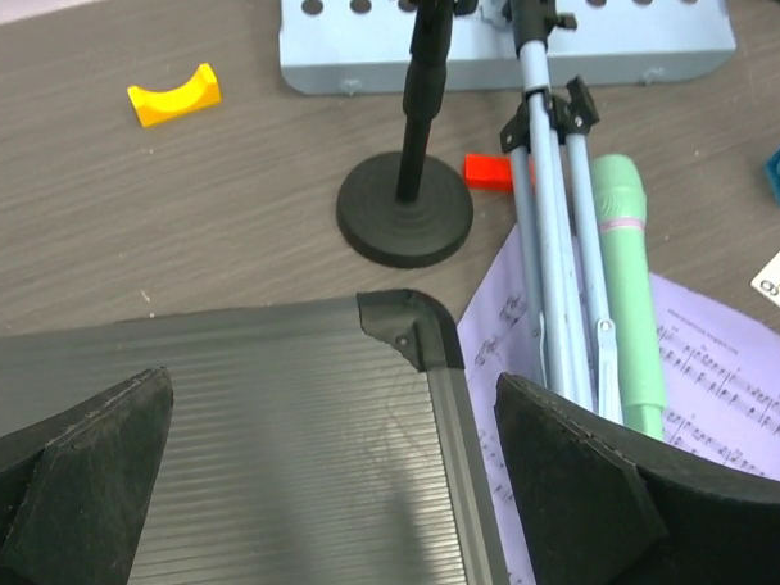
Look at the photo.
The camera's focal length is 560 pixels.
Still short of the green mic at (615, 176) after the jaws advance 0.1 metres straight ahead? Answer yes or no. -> yes
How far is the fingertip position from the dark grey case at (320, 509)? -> Approximately 0.122 metres.
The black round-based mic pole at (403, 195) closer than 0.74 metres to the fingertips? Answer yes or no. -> yes
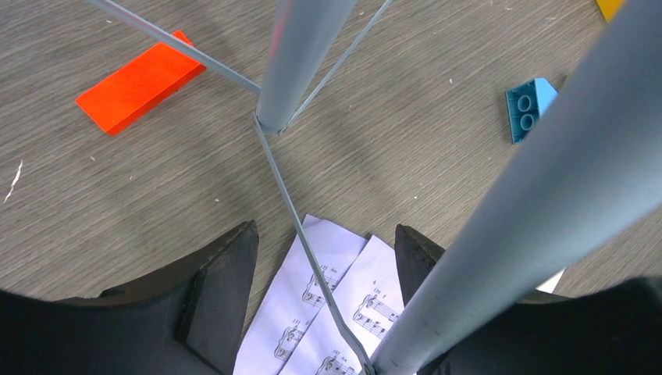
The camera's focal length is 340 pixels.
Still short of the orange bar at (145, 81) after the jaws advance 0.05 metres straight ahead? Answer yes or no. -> yes
